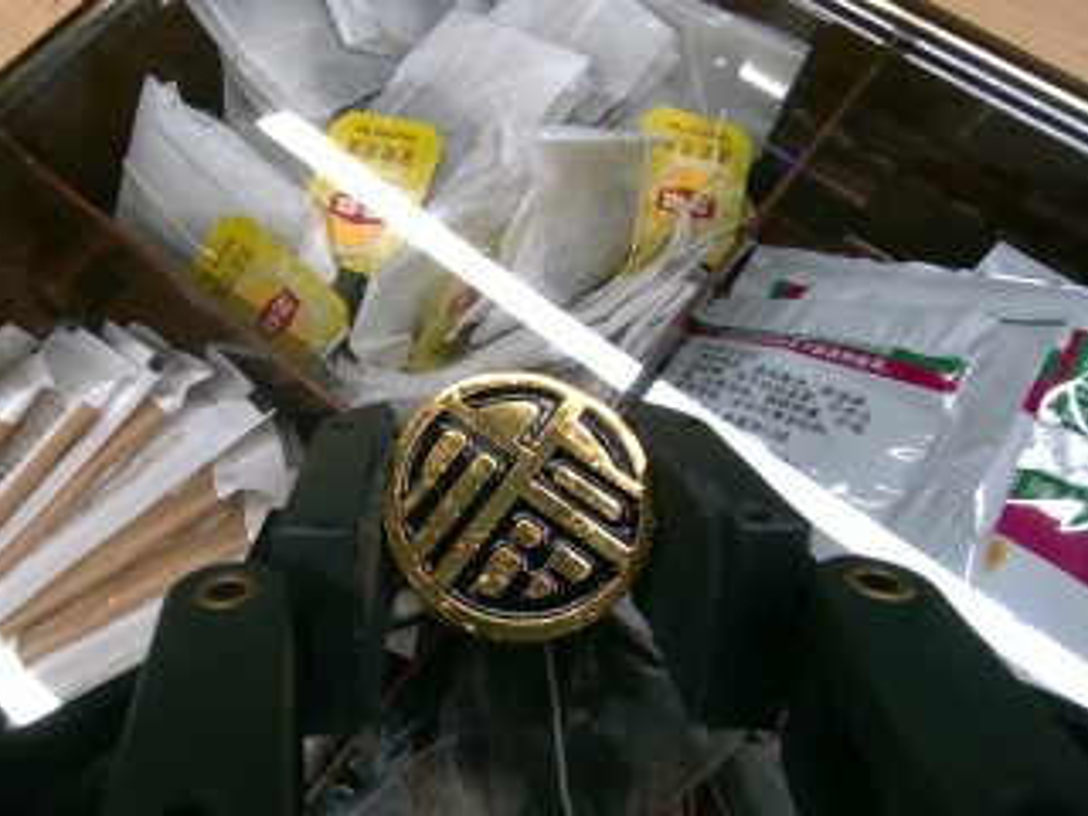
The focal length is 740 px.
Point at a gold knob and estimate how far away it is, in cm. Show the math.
Pixel: (518, 504)
Opposite edges: (520, 372), (520, 640)
Size in pixels = 640 - 372 = 268 px
True size: about 3.1 cm
Depth = focal length * true size / size in pixels = 740 * 3.1 / 268 = 8.6 cm
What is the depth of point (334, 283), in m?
0.15
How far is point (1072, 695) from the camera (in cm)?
11.7
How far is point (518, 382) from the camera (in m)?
0.09
